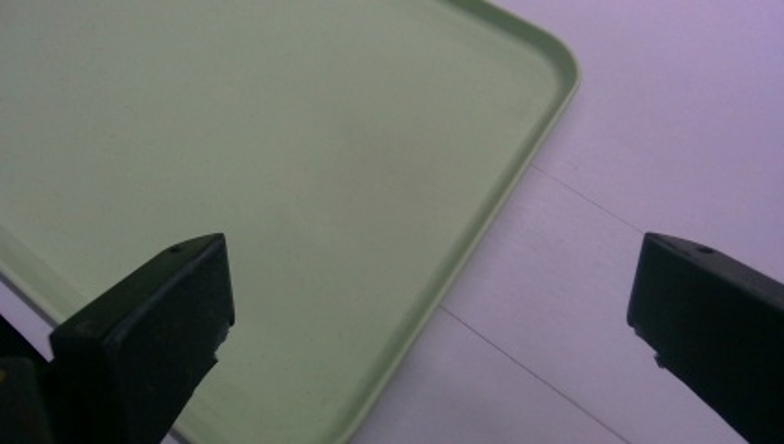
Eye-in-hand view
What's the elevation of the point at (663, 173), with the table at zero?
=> 0.000 m
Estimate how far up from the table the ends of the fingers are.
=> 0.059 m
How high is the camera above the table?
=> 0.162 m
